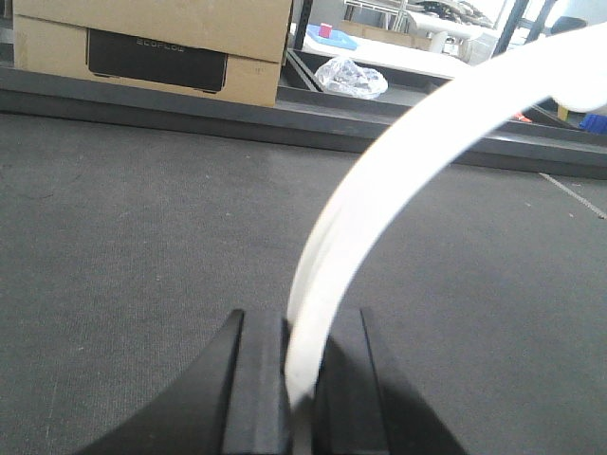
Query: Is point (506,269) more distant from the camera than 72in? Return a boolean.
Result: false
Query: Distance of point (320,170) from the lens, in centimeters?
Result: 90.6cm.
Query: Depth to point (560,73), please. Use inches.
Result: Depth: 3.5in.
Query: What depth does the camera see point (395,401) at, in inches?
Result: About 3.1in from the camera.
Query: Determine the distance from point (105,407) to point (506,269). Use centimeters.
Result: About 61.2cm apart.
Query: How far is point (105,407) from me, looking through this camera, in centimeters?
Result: It's roughly 38.8cm from the lens.
